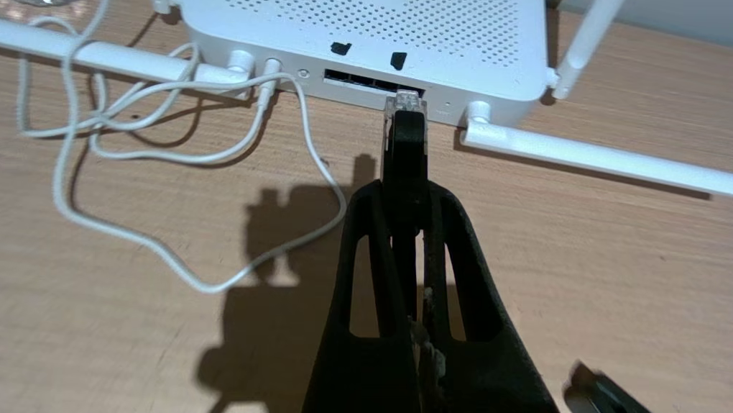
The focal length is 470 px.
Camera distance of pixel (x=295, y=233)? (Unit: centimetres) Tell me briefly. Relative to the camera, pixel (x=295, y=233) sits at a depth of 23.9 centimetres.
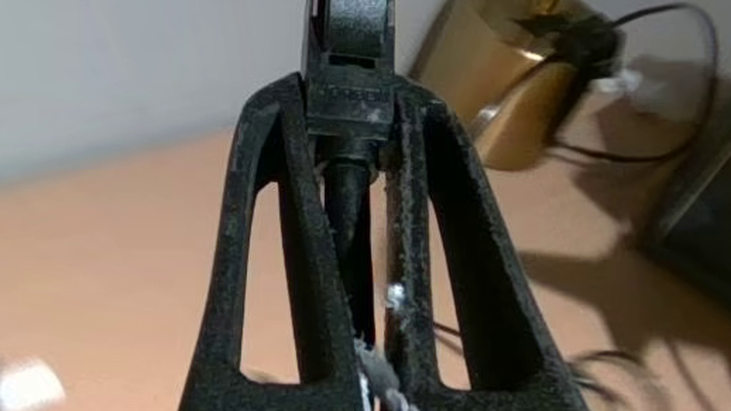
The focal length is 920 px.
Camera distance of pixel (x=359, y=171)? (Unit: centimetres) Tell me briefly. Relative to the camera, pixel (x=359, y=171) sits at a depth of 11.5 centimetres.
